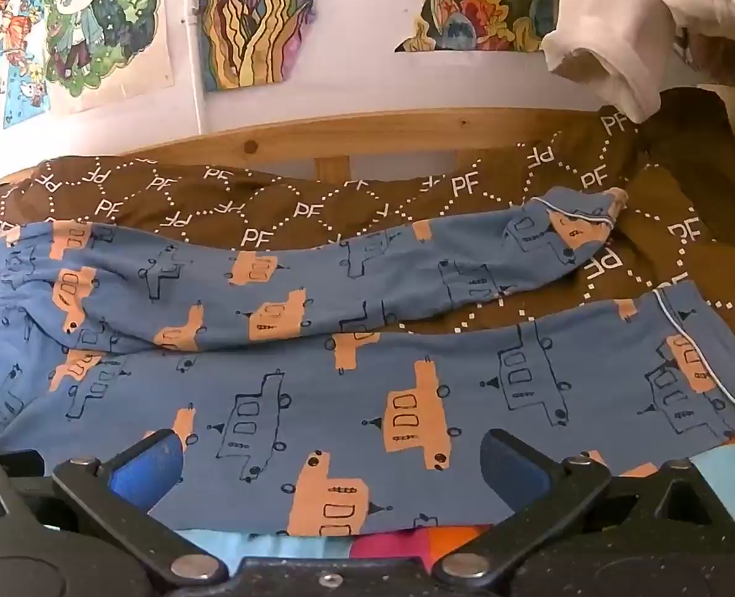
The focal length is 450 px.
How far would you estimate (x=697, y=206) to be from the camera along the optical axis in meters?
0.342

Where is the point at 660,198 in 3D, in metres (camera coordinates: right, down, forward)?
(0.254, -0.089, 0.332)

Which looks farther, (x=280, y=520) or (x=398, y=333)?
(x=398, y=333)

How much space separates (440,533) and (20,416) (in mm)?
322

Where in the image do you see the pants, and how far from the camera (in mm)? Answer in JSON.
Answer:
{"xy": [326, 379], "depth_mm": 323}

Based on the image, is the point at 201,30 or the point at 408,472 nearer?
the point at 408,472

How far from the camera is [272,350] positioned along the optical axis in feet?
1.149

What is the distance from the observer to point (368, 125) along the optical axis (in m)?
0.576

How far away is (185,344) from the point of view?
36.0 cm

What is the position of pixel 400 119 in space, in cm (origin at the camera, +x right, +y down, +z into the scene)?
(4.5, -23.3, 56.8)

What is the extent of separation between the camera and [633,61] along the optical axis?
29.1cm

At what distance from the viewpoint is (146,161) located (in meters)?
0.552

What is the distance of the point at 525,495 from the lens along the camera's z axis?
0.320 feet

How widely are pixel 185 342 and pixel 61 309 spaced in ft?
0.462

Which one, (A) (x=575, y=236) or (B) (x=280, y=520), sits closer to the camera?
(B) (x=280, y=520)

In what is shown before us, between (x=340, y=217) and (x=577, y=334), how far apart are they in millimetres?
321

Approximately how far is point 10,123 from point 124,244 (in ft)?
1.844

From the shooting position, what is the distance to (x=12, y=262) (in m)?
0.365
